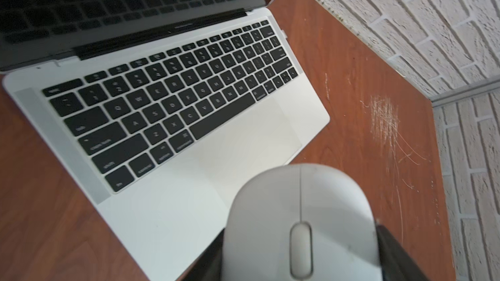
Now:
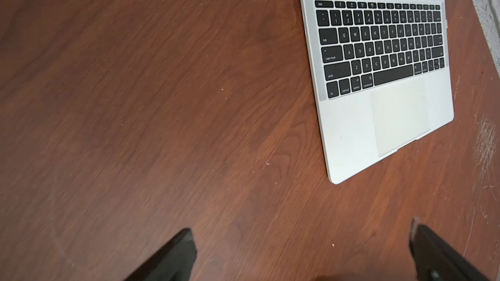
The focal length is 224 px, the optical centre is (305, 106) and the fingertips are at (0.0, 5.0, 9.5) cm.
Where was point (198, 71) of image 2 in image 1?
out of view
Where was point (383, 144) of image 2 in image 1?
[233, 191]
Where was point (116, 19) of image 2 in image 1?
out of view
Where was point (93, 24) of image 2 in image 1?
out of view
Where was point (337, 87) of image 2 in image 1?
[128, 171]
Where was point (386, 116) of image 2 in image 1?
[229, 161]
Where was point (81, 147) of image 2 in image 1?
out of view
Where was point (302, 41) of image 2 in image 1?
[42, 145]
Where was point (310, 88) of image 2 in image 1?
[80, 194]
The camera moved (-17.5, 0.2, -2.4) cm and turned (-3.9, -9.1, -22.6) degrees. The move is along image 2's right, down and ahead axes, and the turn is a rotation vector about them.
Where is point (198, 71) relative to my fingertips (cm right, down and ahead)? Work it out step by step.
Same point in image 1: out of view, so can't triangulate
Depth by eye ~ 18.6 cm
Right of the camera ~ -8.9 cm
Down from the camera ~ -2.7 cm
Offset = (right, down, depth) - fingertips = (-8.9, -2.7, 18.6) - (0.0, 5.0, 9.5) = (-8.9, -7.7, 9.1) cm
Between the fingers? no
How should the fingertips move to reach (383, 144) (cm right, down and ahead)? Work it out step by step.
Same point in image 1: (233, 191)
Lens distortion: small
Without the rotation = (233, 191) rotated by (3.9, 9.1, 22.6) degrees = (249, 146)
Disparity in x = 249 - 383 = -134 px
Pixels from centre = 249 - 305 = -56 px
Depth = (focal length * move right - pixels from centre * move ahead) / disparity = (224 * (-17.5) - (-56) * (-2.4)) / (-134) = (-3920 - 134.4) / (-134) = -4054.4 / (-134) = 30.3 cm
Right of the camera ~ 10.5 cm
Down from the camera ~ 4.7 cm
Offset = (right, down, depth) - fingertips = (10.5, 4.7, 30.3) - (0.0, 5.0, 9.5) = (10.5, -0.3, 20.8) cm
Between the fingers? no
